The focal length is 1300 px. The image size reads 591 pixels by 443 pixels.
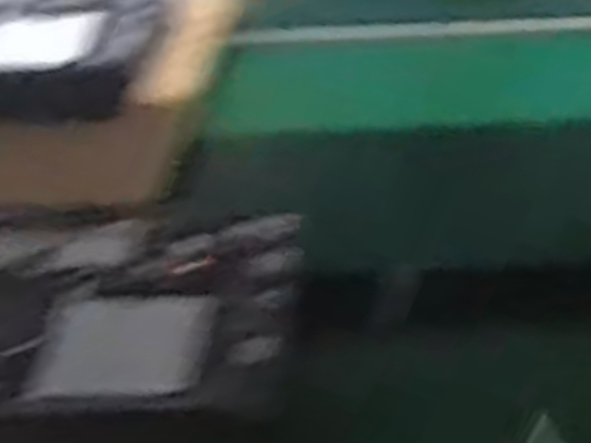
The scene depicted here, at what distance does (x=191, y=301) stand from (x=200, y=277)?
0.057 ft

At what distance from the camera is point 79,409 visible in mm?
647

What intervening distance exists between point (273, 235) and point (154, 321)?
0.088m

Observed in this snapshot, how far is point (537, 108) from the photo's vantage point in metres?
1.015

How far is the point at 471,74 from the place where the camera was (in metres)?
1.021

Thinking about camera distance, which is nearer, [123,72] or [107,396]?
[107,396]

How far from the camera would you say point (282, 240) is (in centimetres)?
72.6

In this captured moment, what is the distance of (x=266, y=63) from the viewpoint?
975 mm

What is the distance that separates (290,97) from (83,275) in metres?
0.313

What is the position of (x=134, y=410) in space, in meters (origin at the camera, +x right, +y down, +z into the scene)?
(-0.078, 0.093, 0.645)

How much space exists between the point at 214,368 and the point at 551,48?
0.487m

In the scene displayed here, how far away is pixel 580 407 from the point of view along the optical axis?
758 mm

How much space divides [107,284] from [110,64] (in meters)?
0.298

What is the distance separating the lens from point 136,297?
70.4 cm

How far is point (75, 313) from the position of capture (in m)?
0.698

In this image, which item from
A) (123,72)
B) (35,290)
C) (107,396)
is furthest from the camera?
(123,72)

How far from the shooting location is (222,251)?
0.718 metres

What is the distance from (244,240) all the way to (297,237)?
0.029 metres

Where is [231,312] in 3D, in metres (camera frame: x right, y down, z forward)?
(-0.033, 0.047, 0.682)

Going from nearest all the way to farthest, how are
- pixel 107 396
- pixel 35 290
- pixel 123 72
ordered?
pixel 107 396 < pixel 35 290 < pixel 123 72

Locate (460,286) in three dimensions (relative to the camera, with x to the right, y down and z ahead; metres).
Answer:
(0.092, 0.036, 0.726)
